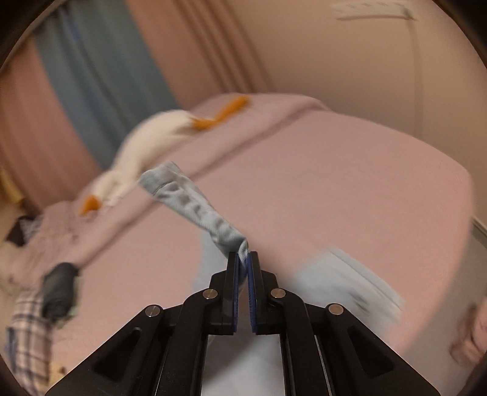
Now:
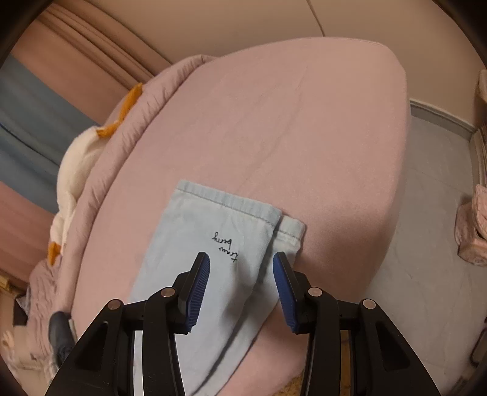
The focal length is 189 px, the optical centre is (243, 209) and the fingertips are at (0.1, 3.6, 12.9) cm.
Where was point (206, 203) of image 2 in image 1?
[348, 269]
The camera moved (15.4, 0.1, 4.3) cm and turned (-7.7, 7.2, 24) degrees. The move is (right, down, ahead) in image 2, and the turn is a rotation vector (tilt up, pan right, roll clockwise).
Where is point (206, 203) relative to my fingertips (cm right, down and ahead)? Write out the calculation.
In image 1: (348, 269)
Lens distortion: too large to triangulate
Depth by eye ≈ 20.6 cm
Right of the camera = (x - centre x) · depth / focal length = (206 - 243) · 20.6 / 189 = -4.0 cm
Down from the camera = (y - centre y) · depth / focal length = (203 - 209) · 20.6 / 189 = -0.7 cm
Offset = (right, down, depth) - fingertips = (-4.0, -0.7, 20.6) - (0.1, 3.6, 12.9) = (-4.1, -4.3, 7.7) cm
If I closed now, would that point be between the fingertips? no
